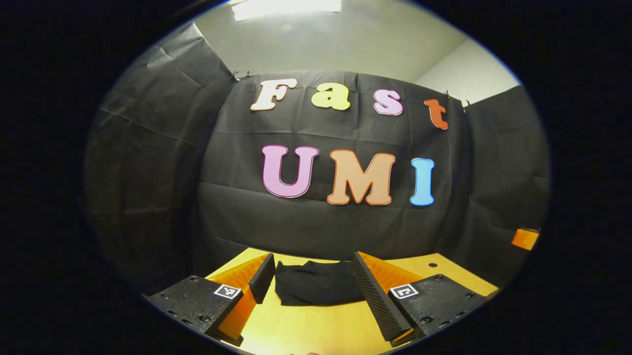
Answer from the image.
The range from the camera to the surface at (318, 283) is 0.43 meters.
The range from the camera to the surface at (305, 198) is 0.76 meters.
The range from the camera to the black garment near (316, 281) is 0.45 meters.
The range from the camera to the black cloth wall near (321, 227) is 0.74 meters.
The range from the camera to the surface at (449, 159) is 0.72 meters.
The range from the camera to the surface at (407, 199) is 0.72 meters.
